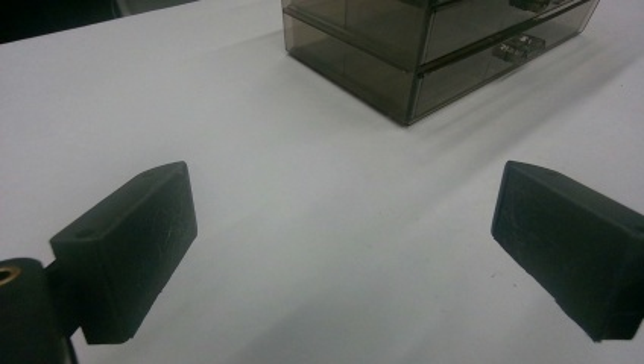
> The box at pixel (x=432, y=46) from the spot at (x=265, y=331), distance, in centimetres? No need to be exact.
15cm.
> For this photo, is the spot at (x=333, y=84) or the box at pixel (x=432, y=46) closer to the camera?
The box at pixel (x=432, y=46).
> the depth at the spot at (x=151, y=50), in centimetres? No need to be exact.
28cm.
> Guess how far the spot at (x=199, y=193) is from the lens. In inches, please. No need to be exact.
6in.
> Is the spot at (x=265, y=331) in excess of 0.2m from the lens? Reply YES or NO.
NO.
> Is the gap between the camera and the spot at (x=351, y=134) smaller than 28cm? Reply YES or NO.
YES.
